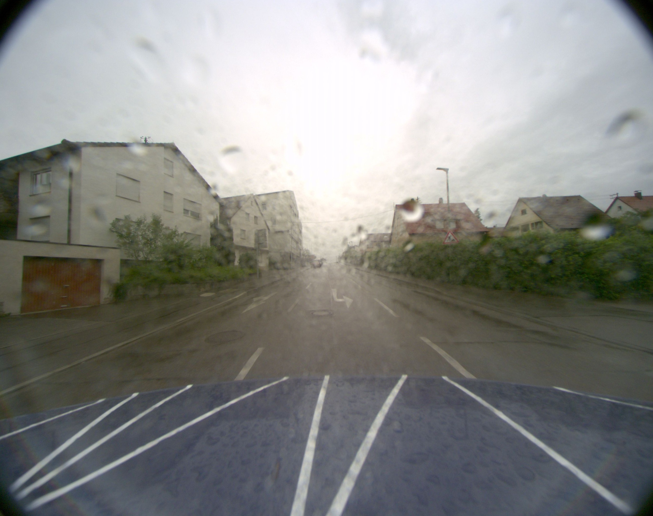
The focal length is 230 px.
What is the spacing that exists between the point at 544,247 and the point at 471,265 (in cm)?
255

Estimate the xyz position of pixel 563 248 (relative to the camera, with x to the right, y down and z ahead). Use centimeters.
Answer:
(916, -47, 890)

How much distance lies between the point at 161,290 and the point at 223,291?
2878 millimetres

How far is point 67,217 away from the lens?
12267mm

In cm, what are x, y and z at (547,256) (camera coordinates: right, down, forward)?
(845, -16, 882)

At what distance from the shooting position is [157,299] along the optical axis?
36.4 feet

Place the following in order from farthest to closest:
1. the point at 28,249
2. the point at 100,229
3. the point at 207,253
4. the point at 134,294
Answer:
the point at 207,253 > the point at 100,229 > the point at 134,294 > the point at 28,249

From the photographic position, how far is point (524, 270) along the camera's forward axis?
30.2ft

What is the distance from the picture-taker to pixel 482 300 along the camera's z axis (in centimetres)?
1041

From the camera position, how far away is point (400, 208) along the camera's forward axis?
34.2 meters

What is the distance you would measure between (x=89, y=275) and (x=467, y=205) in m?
41.1

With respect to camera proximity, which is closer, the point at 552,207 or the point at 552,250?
the point at 552,250

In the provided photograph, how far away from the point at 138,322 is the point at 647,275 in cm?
1778

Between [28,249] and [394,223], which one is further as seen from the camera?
[394,223]

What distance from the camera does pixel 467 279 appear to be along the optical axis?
11.0m

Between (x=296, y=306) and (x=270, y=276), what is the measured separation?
15852mm

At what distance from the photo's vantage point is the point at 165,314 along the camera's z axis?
7739mm

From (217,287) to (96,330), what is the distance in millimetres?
6821

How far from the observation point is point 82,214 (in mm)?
12077

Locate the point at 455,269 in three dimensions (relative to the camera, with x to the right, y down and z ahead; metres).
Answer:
(6.36, 0.43, 11.38)

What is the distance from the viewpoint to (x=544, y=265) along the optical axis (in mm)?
8762

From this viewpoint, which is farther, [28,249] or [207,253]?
[207,253]

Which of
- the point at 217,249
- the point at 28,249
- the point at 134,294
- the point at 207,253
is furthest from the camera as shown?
the point at 217,249
